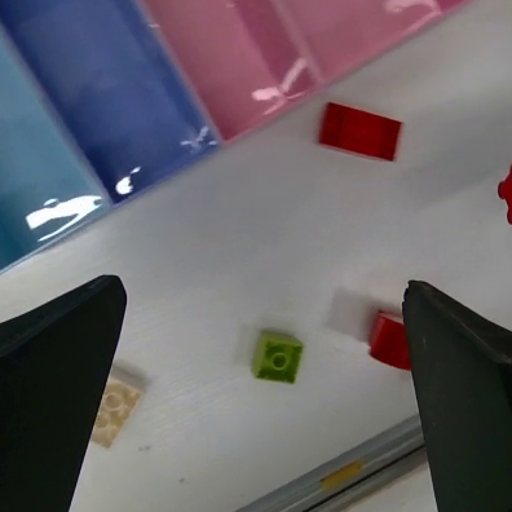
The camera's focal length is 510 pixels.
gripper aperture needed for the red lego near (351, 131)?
Roughly 32 mm.
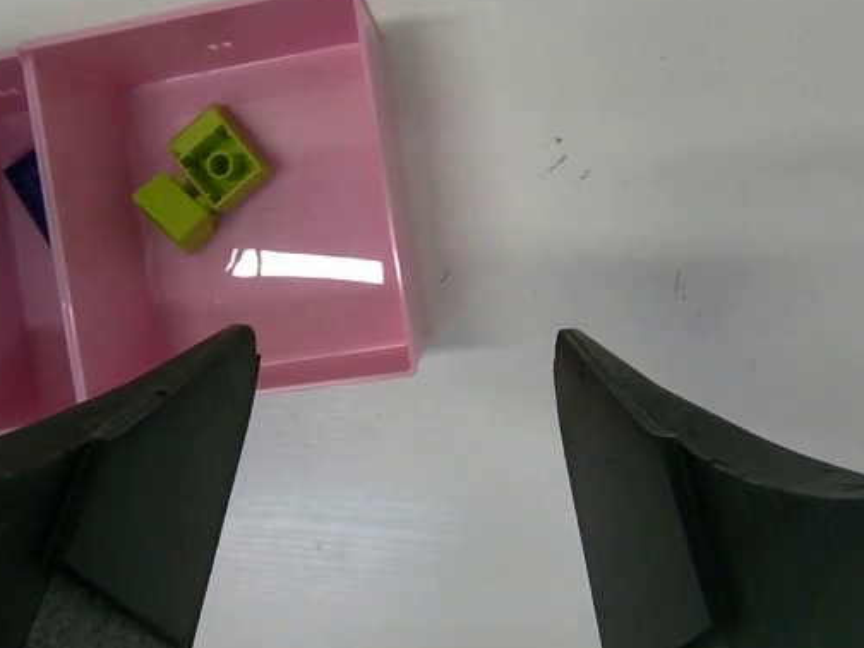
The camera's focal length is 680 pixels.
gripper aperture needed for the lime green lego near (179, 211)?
Roughly 21 mm.
